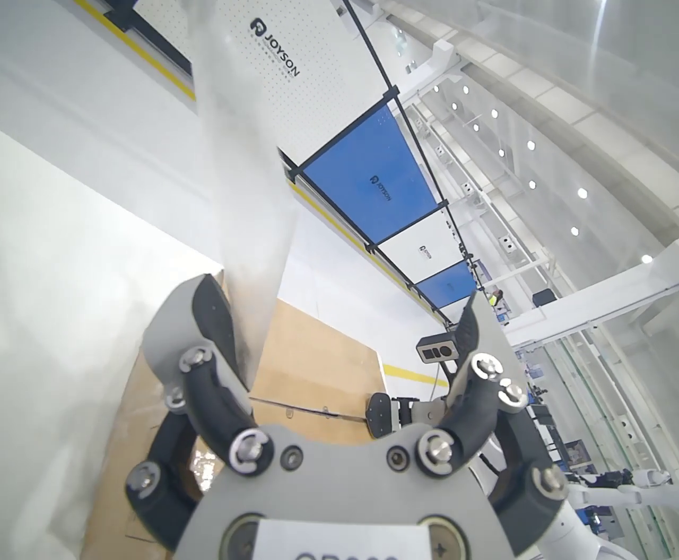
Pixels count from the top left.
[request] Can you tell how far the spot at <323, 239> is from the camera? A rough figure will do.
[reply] About 2.4 metres.
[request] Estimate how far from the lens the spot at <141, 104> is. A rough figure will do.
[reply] Close to 1.3 metres.
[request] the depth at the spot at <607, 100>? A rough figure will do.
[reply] The spot at <607, 100> sits about 3.2 metres away.
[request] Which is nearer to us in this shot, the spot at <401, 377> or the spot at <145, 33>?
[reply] The nearer one is the spot at <145, 33>.
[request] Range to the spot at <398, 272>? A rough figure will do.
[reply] 3.9 metres.
